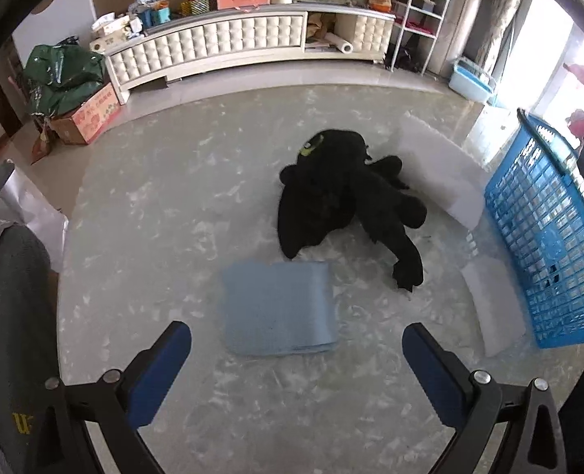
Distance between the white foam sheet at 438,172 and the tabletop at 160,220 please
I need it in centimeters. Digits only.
27.9
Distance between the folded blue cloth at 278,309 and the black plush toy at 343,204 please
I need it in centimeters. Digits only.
9.5
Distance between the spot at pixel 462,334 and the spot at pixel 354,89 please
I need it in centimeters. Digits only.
37.5
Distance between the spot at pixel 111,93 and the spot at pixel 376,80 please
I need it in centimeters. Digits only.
151.5
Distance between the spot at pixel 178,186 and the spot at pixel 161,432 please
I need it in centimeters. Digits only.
23.2
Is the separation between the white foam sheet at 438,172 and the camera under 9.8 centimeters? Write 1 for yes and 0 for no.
0
